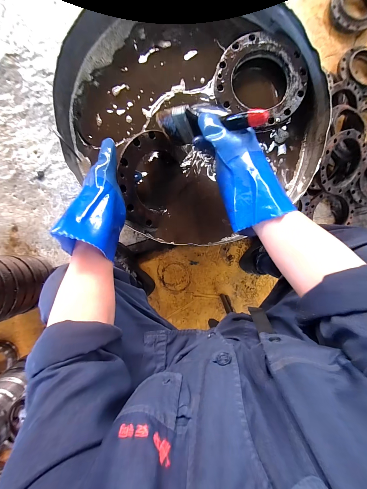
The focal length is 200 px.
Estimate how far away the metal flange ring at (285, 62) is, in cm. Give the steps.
Edges: (214, 75), (307, 75)
Actual span across the view ≈ 21.3 cm
Span in pixels = 307 − 214 = 93 px
Distance from the camera = focal length × actual span / span in pixels = 200 × 21.3 / 93 = 45.8 cm
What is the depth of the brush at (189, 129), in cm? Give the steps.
Edges: (161, 129), (269, 111)
Actual span across the view ≈ 19.4 cm
Span in pixels = √((269 − 161)² + (129 − 111)²) = 109 px
Distance from the camera = focal length × actual span / span in pixels = 200 × 19.4 / 109 = 35.6 cm
